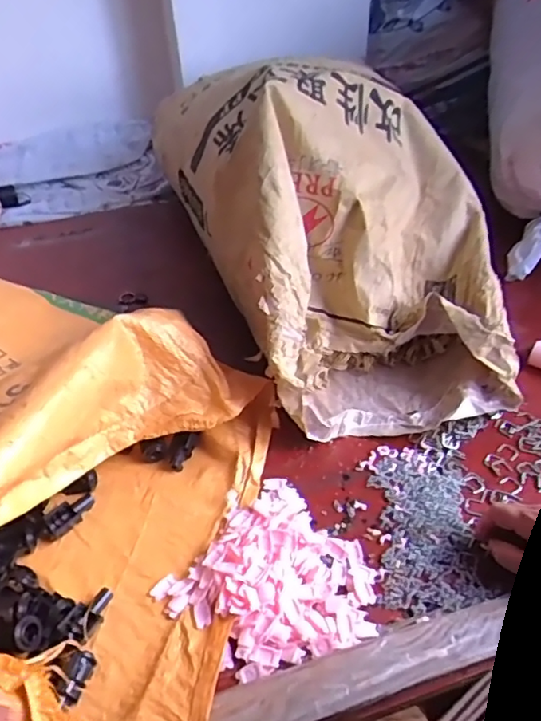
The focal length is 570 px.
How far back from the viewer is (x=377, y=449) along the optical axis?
625 mm

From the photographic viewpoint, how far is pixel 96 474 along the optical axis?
0.604 m

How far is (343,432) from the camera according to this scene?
2.111 ft

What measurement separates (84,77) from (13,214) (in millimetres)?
361

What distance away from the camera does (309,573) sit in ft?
1.684

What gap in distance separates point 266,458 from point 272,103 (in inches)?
15.82

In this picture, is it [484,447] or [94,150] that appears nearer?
[484,447]

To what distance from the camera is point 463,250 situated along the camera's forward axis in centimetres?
72.8

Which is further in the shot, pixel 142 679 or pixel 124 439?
pixel 124 439

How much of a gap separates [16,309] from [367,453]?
0.464 meters

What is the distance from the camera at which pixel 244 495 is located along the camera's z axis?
589 millimetres

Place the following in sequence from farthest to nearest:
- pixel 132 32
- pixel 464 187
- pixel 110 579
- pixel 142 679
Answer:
pixel 132 32 → pixel 464 187 → pixel 110 579 → pixel 142 679

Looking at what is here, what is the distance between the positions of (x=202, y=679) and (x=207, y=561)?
0.100 meters

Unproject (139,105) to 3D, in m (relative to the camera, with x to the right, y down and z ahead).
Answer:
(-0.279, -0.543, 1.203)

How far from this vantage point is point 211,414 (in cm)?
59.0

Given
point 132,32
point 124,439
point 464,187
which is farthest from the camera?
point 132,32

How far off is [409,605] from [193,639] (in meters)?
0.189

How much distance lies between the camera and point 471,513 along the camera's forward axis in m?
0.564

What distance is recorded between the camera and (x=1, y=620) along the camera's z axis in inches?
18.23

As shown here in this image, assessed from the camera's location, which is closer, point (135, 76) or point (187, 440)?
point (187, 440)

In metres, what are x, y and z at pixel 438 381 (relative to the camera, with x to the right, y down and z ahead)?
(0.204, 0.026, 0.686)

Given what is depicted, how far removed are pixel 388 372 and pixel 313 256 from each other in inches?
6.84

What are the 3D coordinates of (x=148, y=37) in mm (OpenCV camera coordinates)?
(-236, -623, 1088)
